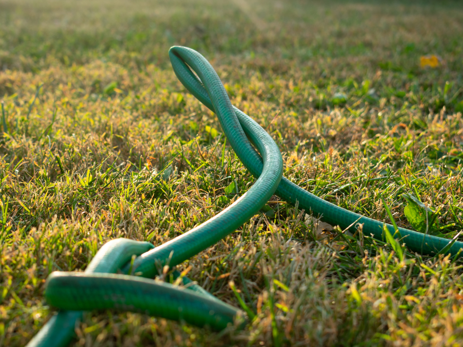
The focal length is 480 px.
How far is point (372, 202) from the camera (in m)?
0.46
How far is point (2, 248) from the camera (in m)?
0.36
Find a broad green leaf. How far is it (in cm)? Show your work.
Position in the image: (419, 215)
Edges: (403, 194), (434, 233)
Span in the image = sqrt((434 - 403)^2 + (233 - 194)^2) = 50 px
Real span: about 4.5 cm
Depth = focal length * real span / span in the image = 480 * 4.5 / 50 = 43.2 cm
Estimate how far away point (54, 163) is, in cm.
50.8
